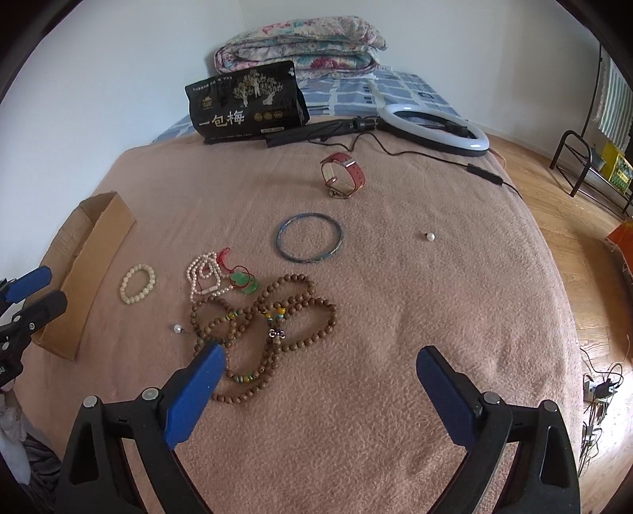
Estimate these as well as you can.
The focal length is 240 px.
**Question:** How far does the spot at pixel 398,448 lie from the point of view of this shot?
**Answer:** 14.2 centimetres.

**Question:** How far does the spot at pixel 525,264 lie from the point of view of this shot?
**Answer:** 21.8 centimetres.

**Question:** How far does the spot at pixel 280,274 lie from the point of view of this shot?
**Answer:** 23.4 centimetres.

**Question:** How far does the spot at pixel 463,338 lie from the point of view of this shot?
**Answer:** 18.4 centimetres.

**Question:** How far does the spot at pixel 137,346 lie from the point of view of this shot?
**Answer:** 19.7 centimetres.

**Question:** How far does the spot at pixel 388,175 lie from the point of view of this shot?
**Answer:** 31.9 centimetres.

